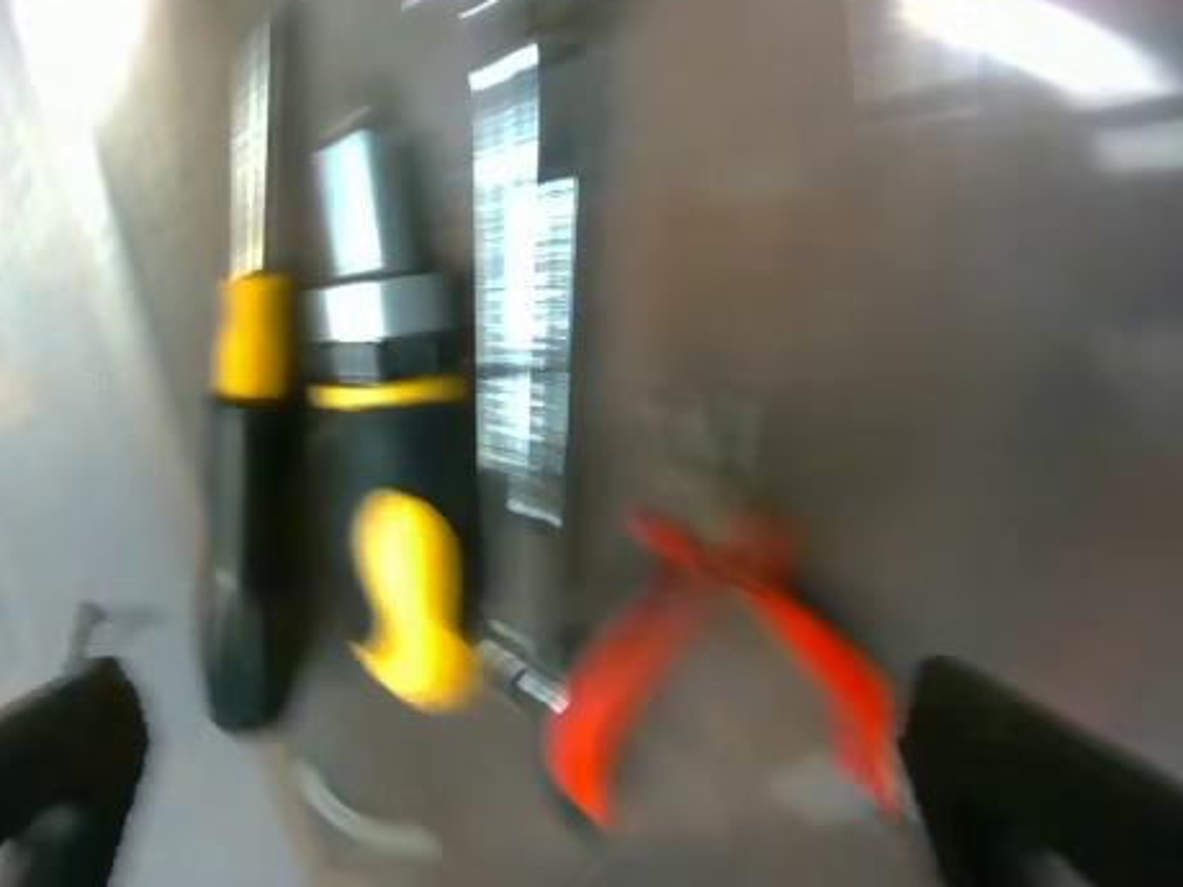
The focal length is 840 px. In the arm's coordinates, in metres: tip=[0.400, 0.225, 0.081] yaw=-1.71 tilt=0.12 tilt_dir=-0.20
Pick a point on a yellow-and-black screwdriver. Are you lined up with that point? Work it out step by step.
Yellow-and-black screwdriver: at (389, 394)
Spot straight below the gripper: (515, 451)
Error right in the picture ≈ -0.025 m
Error up in the picture ≈ 0.018 m
Picture right, in the arm's axes = (cos(yaw), sin(yaw)) = (cos(-1.71), sin(-1.71)) = (-0.139, -0.990)
Picture up, in the arm's axes = (-sin(yaw), cos(yaw)) = (0.990, -0.139)
Move = error right × picture right + error up × picture up = -0.025 × (-0.139, -0.990) + 0.018 × (0.990, -0.139) = (0.021, 0.022) m
New position = tip + move = (0.400, 0.225) + (0.021, 0.022) = (0.421, 0.247) m
Length of the move = √(0.021² + 0.022²) = 0.030 m
Lined up (within 0.02 m)? 0.030 ≥ 0.02, so no
